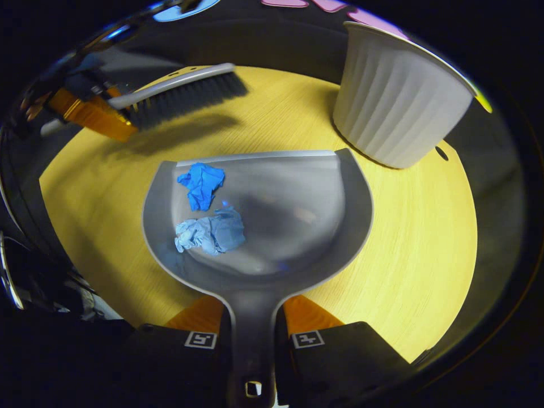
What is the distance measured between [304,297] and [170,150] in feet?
0.833

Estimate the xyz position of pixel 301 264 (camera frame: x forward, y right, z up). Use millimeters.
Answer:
(146, 26, -59)

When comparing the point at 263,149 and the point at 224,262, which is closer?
the point at 224,262

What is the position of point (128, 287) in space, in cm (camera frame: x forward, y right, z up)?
(13.2, -15.3, -10.4)

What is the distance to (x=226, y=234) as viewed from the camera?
153 mm

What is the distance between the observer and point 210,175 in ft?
0.548

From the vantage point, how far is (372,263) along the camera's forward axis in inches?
6.30

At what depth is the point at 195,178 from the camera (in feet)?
0.538

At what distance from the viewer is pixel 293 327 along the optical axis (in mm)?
78

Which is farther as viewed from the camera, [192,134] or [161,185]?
[192,134]

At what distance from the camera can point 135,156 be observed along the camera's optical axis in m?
0.210

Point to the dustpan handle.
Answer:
(253,334)

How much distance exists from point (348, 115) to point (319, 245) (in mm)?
200

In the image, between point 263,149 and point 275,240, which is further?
point 263,149

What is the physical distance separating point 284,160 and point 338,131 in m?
0.147

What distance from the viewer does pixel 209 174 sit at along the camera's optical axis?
6.60 inches

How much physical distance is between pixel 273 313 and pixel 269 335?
0.018 m

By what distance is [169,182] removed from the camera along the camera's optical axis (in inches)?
6.45
